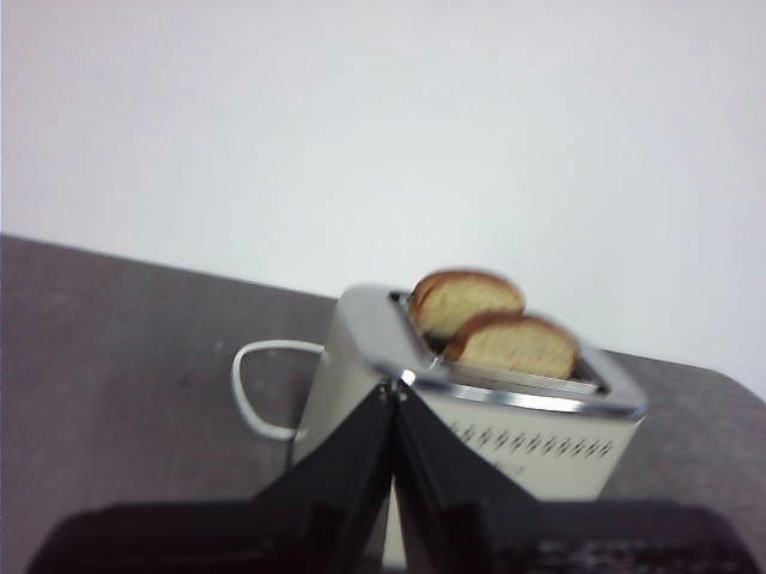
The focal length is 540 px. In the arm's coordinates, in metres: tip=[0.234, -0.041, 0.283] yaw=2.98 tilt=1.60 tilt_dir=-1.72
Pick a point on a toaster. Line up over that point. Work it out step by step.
Toaster: pixel (557, 435)
Going straight down, the gripper lands: below the image
Error right in the image ≈ 0.165 m
Error up in the image ≈ 0.225 m
Image right, in the arm's axes = (cos(yaw), sin(yaw)) = (cos(2.98), sin(2.98)) = (-0.987, 0.161)
Image up, in the arm's axes = (-sin(yaw), cos(yaw)) = (-0.161, -0.987)
Move = error right · image right + error up · image up = 0.165 · (-0.987, 0.161) + 0.225 · (-0.161, -0.987) = (-0.199, -0.196) m
Goal = tip + move = (0.234, -0.041) + (-0.199, -0.196) = (0.035, -0.237) m
Length of the move = √((-0.199)² + (-0.196)²) = 0.279 m
Already lined up (within 0.02 m)? 0.279 ≥ 0.02, so no
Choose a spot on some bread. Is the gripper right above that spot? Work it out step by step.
Bread: pixel (511, 341)
Going straight down, the gripper lands: below the image
Error right in the image ≈ 0.114 m
Error up in the image ≈ 0.248 m
Image right, in the arm's axes = (cos(yaw), sin(yaw)) = (cos(2.98), sin(2.98)) = (-0.987, 0.161)
Image up, in the arm's axes = (-sin(yaw), cos(yaw)) = (-0.161, -0.987)
Move = error right · image right + error up · image up = 0.114 · (-0.987, 0.161) + 0.248 · (-0.161, -0.987) = (-0.152, -0.226) m
Goal = tip + move = (0.234, -0.041) + (-0.152, -0.226) = (0.082, -0.267) m
Length of the move = √((-0.152)² + (-0.226)²) = 0.272 m
Lined up (within 0.02 m)? 0.272 ≥ 0.02, so no
